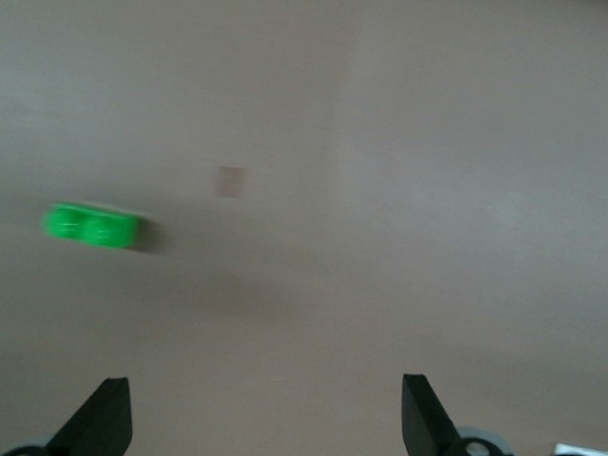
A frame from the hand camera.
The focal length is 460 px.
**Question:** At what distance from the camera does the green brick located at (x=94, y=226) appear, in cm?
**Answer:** roughly 41 cm

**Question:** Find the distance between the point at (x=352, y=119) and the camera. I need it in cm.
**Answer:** roughly 44 cm

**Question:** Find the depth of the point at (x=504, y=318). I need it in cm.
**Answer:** roughly 45 cm

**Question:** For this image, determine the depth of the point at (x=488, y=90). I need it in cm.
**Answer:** roughly 44 cm

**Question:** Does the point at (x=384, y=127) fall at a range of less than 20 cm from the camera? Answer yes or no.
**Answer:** no

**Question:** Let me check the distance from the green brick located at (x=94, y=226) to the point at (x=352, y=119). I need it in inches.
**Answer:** roughly 10 in

